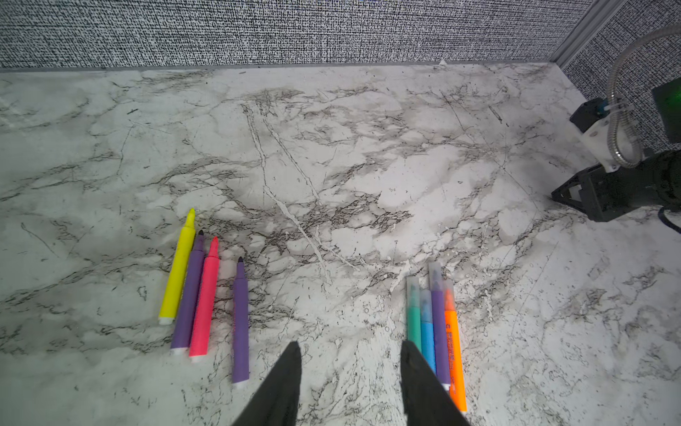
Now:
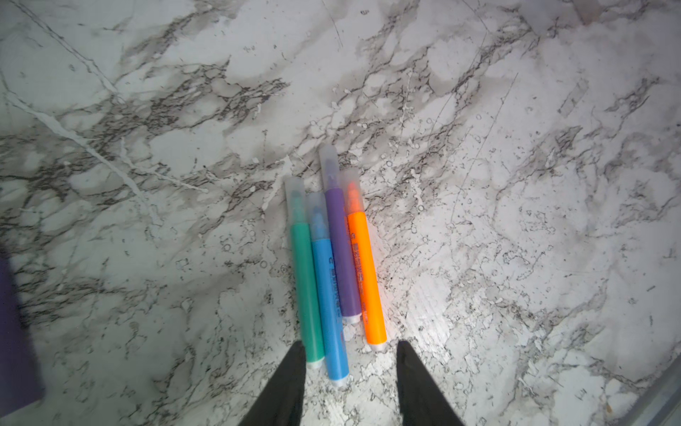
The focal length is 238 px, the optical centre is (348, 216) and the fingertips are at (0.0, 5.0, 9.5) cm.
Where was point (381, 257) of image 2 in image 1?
[463, 347]
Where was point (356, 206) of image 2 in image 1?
[451, 306]
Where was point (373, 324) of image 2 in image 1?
[459, 395]
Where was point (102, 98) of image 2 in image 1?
[311, 200]
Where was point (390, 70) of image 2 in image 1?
[474, 221]
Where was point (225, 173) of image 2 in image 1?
[371, 262]
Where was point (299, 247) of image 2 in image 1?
[415, 324]
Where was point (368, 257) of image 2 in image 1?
[457, 344]
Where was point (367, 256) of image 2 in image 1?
[457, 344]
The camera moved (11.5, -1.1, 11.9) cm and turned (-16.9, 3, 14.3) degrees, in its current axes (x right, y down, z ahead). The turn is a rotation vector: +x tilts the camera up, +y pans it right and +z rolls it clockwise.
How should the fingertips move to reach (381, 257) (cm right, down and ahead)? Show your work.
In image 1: (463, 347)
Lens distortion: small
With the camera's turn undone = (463, 347) rotated by (16.9, -3, -14.3) degrees = (456, 239)
Shift in x = 456 - 381 = 75 px
Pixels from centre = 456 - 348 = 108 px
Depth = (focal length · move right - pixels from centre · move ahead) / shift = (238 · 11.5 - 108 · 11.9) / 75 = (2737 - 1285.2) / 75 = 1451.8 / 75 = 19.4 cm
Right of the camera ≈ 2.7 cm
Down from the camera ≈ 3.1 cm
Offset = (right, down, depth) - fingertips = (2.7, 3.1, 19.4) - (0.0, 5.0, 9.5) = (2.7, -1.9, 9.9) cm
Is that point where the fingertips would close? no
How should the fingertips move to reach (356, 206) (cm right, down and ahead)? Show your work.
In image 1: (451, 306)
Lens distortion: small
With the camera's turn undone = (451, 306) rotated by (16.9, -3, -14.3) degrees = (441, 207)
Shift in x = 441 - 356 = 85 px
Pixels from centre = 441 - 348 = 93 px
Depth = (focal length · move right - pixels from centre · move ahead) / shift = (238 · 11.5 - 93 · 11.9) / 85 = (2737 - 1106.7) / 85 = 1630.3 / 85 = 19.2 cm
Right of the camera = (x - centre x) · depth / focal length = (356 - 348) · 19.2 / 238 = 0.6 cm
Down from the camera = (y - centre y) · depth / focal length = (206 - 216) · 19.2 / 238 = -0.8 cm
Offset = (right, down, depth) - fingertips = (0.6, -0.8, 19.2) - (0.0, 5.0, 9.5) = (0.6, -5.8, 9.7) cm
Is that point where the fingertips would close? no
